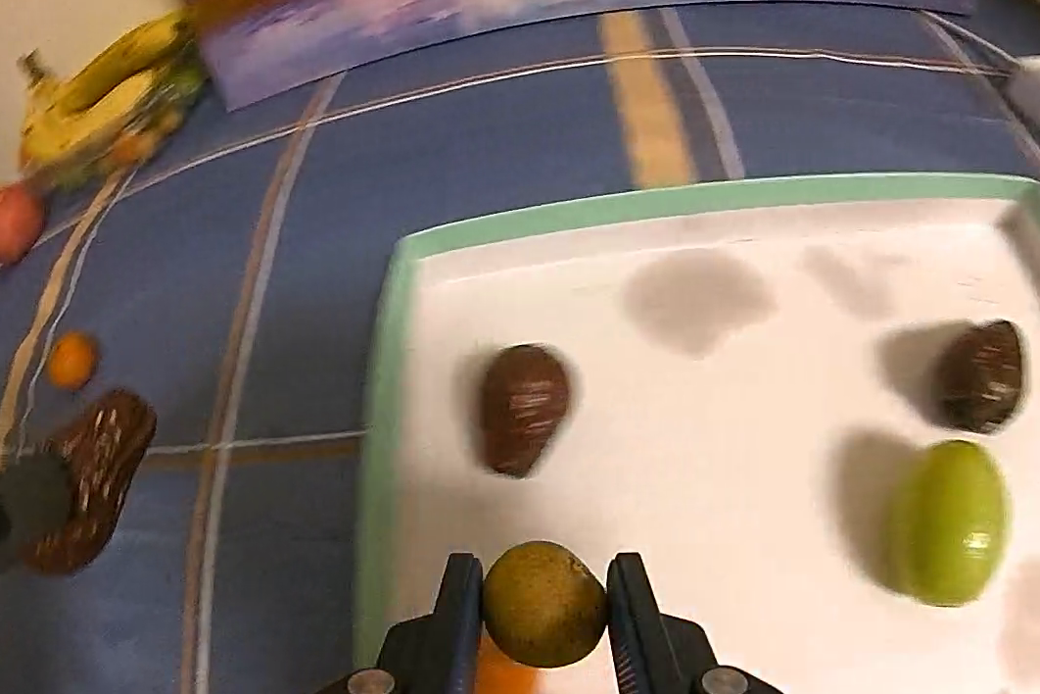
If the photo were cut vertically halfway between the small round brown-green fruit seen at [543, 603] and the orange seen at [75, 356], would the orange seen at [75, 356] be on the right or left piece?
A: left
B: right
A: left
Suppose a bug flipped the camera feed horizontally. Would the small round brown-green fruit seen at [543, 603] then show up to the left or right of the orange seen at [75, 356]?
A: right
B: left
B: left
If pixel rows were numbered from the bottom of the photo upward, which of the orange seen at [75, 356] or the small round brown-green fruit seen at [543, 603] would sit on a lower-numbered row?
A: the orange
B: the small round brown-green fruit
B: the small round brown-green fruit
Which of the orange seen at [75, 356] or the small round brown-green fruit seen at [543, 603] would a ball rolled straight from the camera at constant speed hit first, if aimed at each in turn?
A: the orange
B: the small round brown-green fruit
B: the small round brown-green fruit
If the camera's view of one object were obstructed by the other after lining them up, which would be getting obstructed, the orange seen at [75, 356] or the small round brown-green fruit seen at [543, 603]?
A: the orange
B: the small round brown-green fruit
A: the orange
